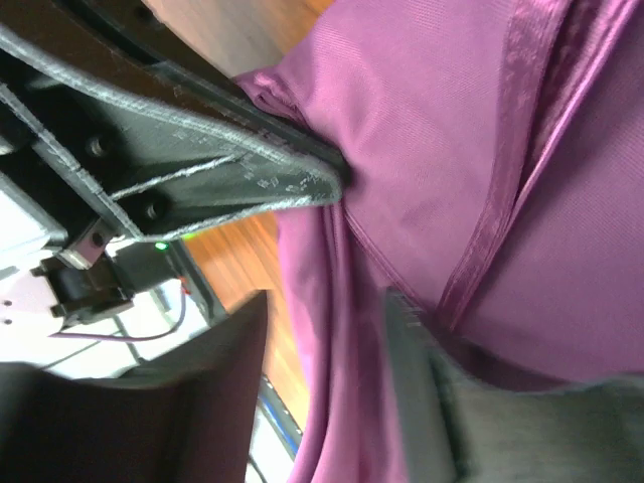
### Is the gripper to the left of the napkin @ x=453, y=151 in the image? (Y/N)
Y.

